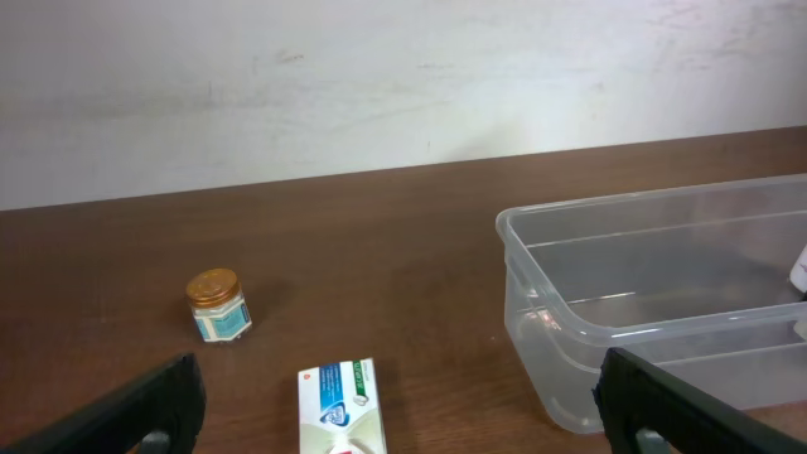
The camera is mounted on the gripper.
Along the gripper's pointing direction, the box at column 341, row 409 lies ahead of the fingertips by 104 millimeters.
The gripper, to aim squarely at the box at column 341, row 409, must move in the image down.
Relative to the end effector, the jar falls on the left.
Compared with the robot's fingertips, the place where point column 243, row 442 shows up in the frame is lower.
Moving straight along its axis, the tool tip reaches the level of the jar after 189 millimeters.
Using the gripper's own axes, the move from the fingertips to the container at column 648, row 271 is 207 millimeters right, 114 millimeters down and 225 millimeters forward.
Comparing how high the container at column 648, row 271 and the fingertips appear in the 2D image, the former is higher.
